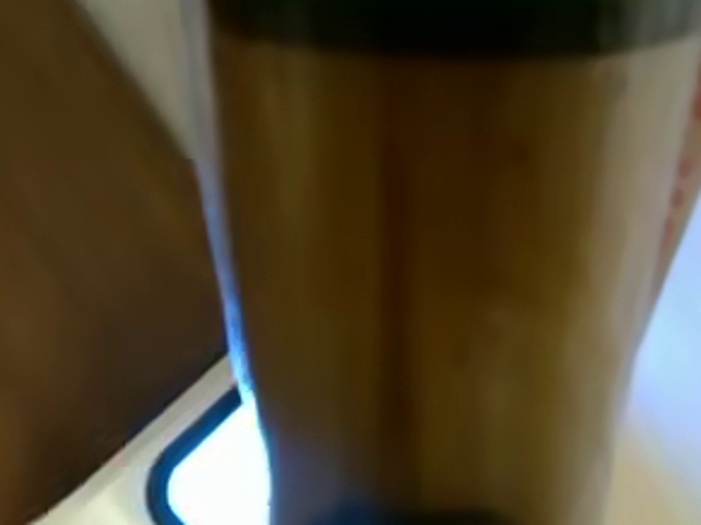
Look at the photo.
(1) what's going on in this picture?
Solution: it's a blurry close-up of a big brownish, rounded-looking object with a dark band on top, with a glowing white panel and a brown surface off to the left.
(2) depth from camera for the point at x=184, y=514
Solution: That's 224mm.
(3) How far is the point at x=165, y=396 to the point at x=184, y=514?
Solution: Approximately 85mm.
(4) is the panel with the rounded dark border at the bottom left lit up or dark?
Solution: it's lit up, glowing bright white.
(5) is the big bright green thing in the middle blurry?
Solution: it does look blurry, but it's brown rather than bright green.
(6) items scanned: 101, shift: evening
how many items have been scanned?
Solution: 101 items
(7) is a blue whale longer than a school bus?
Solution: yeah, a full-grown blue whale is usually about twice as long as a school bus.
